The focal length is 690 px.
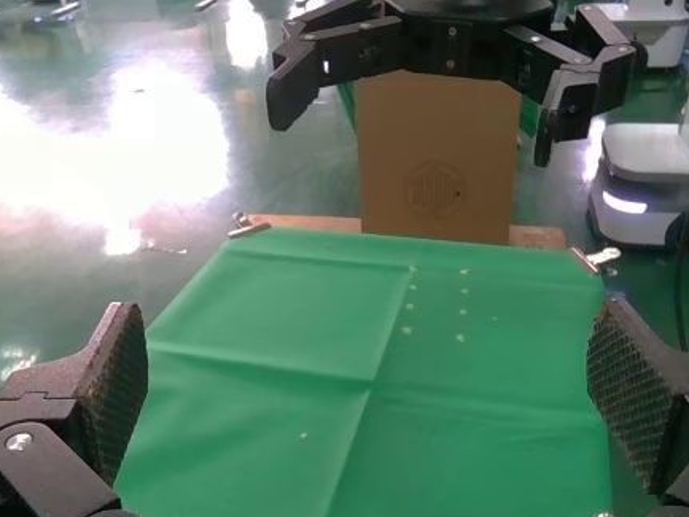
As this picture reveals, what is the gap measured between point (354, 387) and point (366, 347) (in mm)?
82

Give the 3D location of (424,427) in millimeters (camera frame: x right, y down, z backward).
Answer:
(89, 189, -771)

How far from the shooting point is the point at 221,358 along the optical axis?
0.856 meters

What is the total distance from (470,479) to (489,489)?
0.84 inches

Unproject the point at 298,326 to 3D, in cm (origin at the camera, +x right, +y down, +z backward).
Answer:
(-6.2, 9.2, -92.1)

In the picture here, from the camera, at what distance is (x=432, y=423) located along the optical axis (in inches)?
30.50

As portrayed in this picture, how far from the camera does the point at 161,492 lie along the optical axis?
0.674m

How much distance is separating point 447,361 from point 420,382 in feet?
0.185

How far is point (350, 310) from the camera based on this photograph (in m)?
0.959

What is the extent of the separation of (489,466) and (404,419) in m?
0.108

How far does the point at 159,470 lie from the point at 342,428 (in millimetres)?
201

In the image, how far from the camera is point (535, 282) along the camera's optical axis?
1028mm

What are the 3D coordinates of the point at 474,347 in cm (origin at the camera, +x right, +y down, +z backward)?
(16.8, 11.6, -89.8)

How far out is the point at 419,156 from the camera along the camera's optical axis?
174.4cm

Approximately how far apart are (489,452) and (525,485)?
2.13 inches

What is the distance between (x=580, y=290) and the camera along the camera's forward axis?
39.77 inches

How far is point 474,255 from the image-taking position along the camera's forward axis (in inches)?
42.97

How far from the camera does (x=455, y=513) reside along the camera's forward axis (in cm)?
67.0
